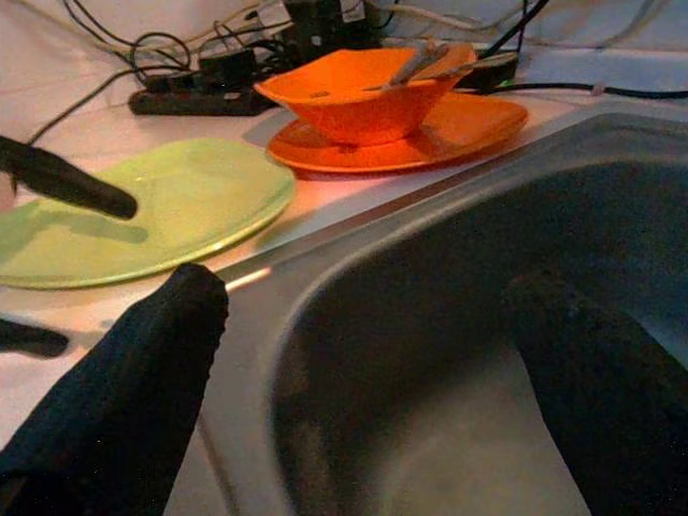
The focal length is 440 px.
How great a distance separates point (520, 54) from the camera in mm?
486

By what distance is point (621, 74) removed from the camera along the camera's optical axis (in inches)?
16.08

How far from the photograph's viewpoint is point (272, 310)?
227mm

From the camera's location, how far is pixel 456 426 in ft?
1.139

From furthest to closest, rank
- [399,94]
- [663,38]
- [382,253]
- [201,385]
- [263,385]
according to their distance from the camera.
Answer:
[663,38] → [399,94] → [382,253] → [263,385] → [201,385]

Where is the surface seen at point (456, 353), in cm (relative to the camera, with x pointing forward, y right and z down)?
(33.5, 8.7, 8.2)

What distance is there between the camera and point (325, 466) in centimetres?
21.2

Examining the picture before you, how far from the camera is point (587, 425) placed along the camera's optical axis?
7.1 cm

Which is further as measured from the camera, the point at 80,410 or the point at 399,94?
the point at 399,94

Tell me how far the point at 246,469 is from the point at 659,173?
0.333 metres

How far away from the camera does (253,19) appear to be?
2.509 feet

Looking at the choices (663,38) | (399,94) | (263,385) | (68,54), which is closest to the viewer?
(263,385)

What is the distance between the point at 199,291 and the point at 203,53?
79.4 cm

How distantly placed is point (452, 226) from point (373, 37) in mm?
515

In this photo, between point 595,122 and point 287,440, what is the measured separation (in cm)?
36.0

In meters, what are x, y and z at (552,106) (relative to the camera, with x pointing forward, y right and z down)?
(0.411, 0.199, -0.136)

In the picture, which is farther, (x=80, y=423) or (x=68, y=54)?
(x=68, y=54)

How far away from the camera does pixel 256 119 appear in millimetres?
553

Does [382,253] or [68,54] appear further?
[68,54]

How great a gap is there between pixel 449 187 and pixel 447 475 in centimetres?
21.6

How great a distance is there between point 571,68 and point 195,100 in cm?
47.4

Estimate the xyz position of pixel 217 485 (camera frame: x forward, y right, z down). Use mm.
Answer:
(150, -45, 84)

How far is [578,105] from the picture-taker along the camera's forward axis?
404 millimetres
